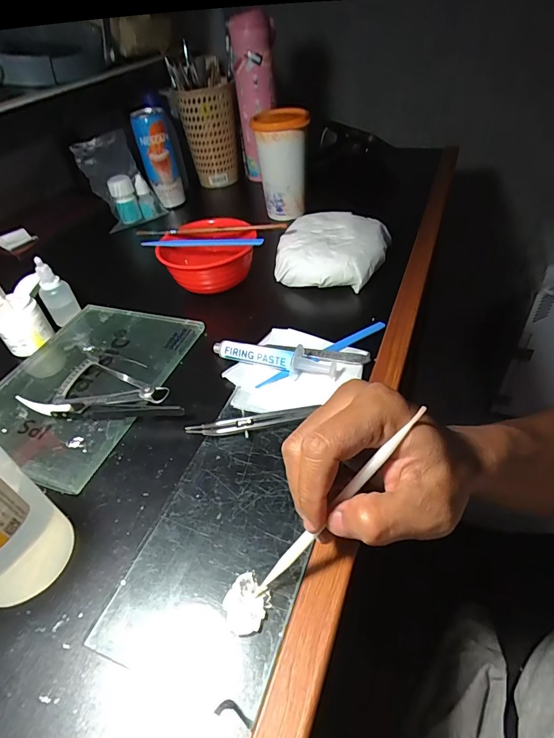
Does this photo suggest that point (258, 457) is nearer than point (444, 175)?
Yes

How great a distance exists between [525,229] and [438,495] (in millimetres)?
1020

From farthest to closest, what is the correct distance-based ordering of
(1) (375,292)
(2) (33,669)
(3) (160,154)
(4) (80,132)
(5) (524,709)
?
(4) (80,132) > (3) (160,154) > (1) (375,292) > (5) (524,709) > (2) (33,669)

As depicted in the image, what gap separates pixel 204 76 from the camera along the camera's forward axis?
0.678 meters

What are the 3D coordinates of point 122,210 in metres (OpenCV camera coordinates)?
(-0.233, -0.239, 0.622)

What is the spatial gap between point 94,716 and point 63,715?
0.016m

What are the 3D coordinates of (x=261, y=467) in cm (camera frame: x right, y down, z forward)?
(-1.1, 7.0, 29.2)

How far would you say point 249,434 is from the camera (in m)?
0.313

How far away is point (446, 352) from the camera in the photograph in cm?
123.1

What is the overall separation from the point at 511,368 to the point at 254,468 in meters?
1.060

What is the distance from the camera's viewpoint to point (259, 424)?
12.24 inches

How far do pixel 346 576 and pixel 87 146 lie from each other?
679 mm

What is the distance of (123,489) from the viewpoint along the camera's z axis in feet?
0.964

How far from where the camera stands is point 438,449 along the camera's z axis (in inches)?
8.39

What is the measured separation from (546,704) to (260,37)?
803 millimetres

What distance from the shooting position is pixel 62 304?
44.1 cm

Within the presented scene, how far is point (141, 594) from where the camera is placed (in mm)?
239

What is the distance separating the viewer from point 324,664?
20.6cm

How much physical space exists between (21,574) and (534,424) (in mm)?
366

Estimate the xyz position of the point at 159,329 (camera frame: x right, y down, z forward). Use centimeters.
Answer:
(-12.0, -4.0, 41.9)

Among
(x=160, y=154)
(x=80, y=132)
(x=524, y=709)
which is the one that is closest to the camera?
(x=524, y=709)

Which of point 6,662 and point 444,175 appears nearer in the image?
point 6,662

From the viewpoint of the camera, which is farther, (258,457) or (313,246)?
(313,246)
